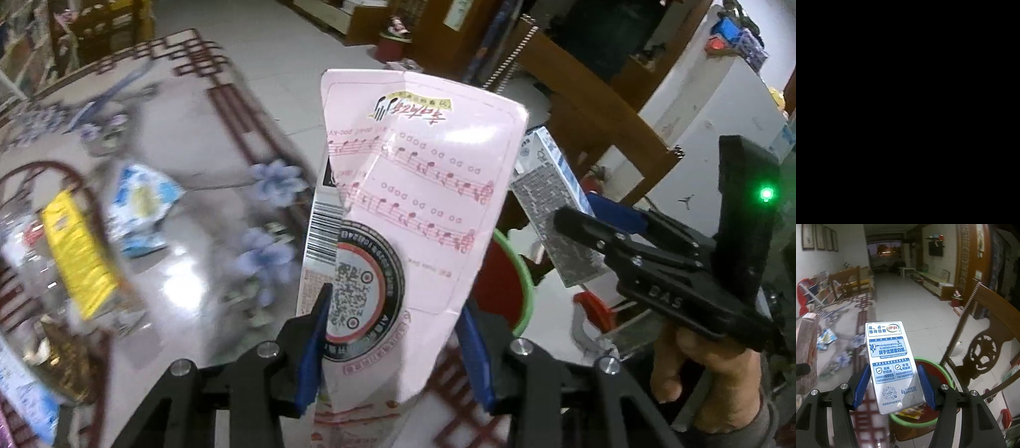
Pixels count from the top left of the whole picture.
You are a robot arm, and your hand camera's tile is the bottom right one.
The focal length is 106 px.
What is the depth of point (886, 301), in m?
2.28
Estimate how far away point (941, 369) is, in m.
0.35
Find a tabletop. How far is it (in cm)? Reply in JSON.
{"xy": [839, 362], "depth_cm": 30.5}
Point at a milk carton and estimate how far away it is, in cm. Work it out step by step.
Location: (892, 362)
Edges: (870, 369), (914, 360)
Size in the image = √((914 - 870)² + (369 - 360)²) = 45 px
Actual size ≈ 5.0 cm
Depth = focal length · actual size / size in the image = 106 · 5.0 / 45 = 11.8 cm
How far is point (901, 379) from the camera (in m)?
0.10
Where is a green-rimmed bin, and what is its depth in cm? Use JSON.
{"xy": [939, 367], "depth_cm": 35.4}
